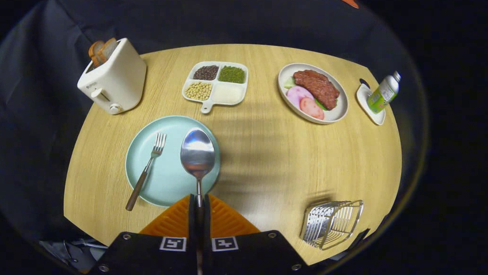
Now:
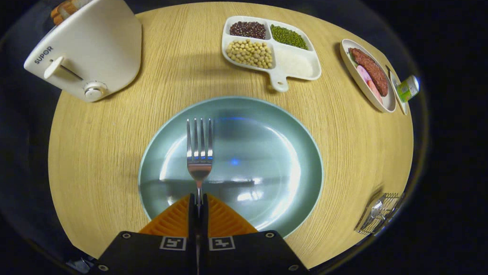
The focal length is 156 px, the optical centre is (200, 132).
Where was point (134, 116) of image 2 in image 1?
[134, 124]
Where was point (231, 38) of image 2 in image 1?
[190, 81]
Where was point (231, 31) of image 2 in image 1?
[194, 75]
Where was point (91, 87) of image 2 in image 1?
[114, 106]
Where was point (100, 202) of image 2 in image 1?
[103, 170]
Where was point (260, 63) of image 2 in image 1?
[201, 97]
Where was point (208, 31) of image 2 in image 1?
[183, 75]
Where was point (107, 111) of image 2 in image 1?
[120, 120]
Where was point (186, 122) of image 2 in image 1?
[154, 127]
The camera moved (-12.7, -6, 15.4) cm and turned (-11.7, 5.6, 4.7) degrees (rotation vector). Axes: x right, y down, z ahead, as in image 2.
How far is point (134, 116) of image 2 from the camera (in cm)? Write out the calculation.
Same point in image 1: (134, 124)
Lens distortion: too large to triangulate
Estimated depth ≈ 21.0 cm
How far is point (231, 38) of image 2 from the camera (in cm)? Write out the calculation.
Same point in image 1: (190, 81)
Lens distortion: too large to triangulate
Estimated depth ≈ 20.2 cm
